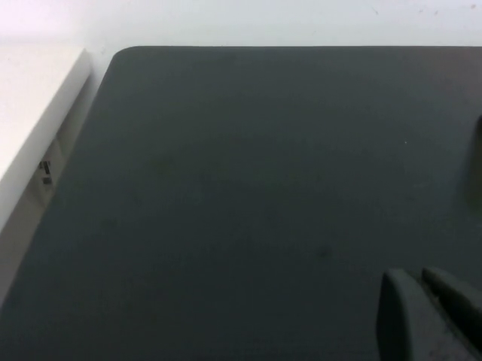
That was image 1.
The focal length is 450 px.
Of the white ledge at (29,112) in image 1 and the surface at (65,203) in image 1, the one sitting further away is the white ledge at (29,112) in image 1.
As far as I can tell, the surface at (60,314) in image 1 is 28 cm from the camera.
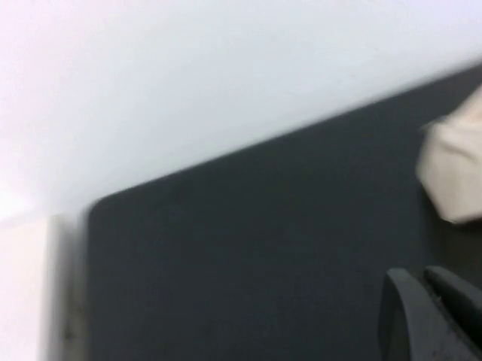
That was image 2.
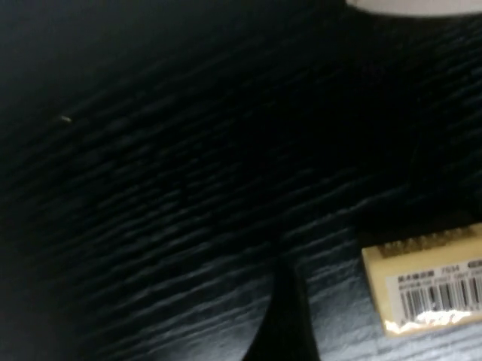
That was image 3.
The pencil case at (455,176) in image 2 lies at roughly 42 cm from the camera.
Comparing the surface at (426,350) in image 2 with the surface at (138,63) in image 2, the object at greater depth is the surface at (138,63) in image 2.
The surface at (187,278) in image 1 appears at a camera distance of 30 cm.
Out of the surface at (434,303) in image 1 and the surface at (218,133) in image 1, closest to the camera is the surface at (434,303) in image 1.
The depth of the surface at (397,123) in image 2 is 57 cm.
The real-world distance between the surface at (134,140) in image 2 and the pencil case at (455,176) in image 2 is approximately 37 cm.
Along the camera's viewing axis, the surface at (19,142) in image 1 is 42 cm out.
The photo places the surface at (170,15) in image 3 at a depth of 14 cm.
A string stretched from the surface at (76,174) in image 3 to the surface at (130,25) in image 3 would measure 5 cm.
